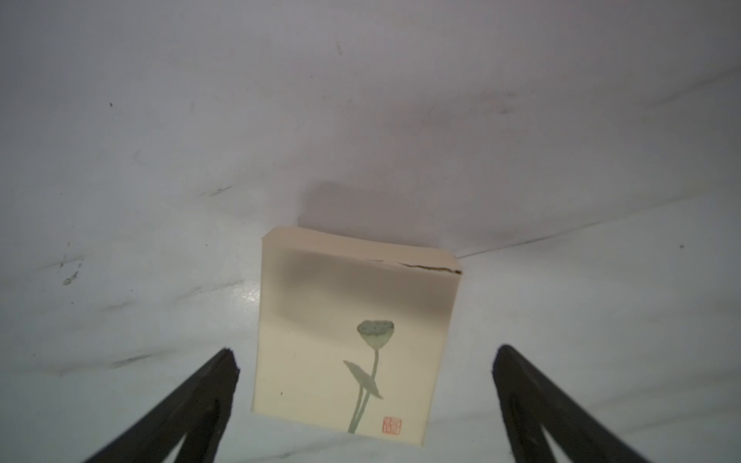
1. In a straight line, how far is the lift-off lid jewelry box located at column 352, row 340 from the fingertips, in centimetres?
2.3 cm
